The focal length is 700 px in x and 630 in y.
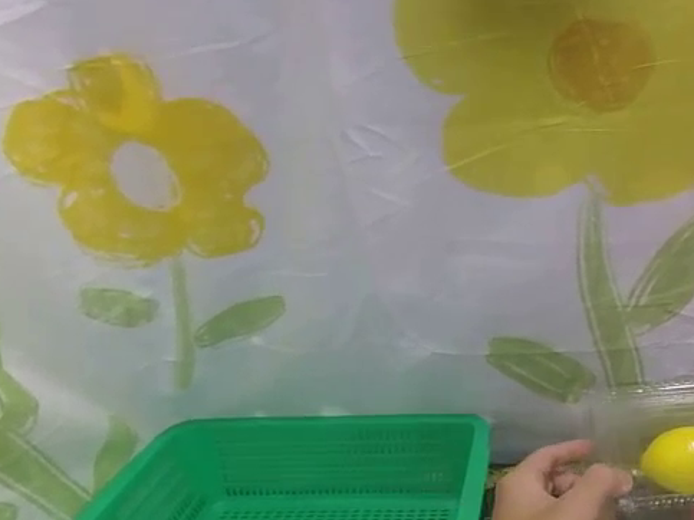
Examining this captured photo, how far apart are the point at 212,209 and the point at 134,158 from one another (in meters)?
0.066

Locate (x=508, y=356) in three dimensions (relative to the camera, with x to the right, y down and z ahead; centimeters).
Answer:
(15.2, 10.1, 65.7)

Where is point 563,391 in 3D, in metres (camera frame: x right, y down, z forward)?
(0.213, 0.144, 0.668)

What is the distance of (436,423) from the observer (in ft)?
2.355

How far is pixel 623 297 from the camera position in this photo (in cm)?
59.0

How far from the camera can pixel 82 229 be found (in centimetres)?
63.8

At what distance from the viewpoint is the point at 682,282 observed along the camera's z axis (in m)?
0.575

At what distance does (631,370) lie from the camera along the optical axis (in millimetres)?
634

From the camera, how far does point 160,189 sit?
624 mm

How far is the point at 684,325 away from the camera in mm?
597

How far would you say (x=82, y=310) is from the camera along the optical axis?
2.178 ft

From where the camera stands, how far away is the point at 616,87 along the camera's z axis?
50.6 centimetres

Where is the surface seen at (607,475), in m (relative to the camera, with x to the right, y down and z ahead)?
(0.151, 0.141, 0.381)
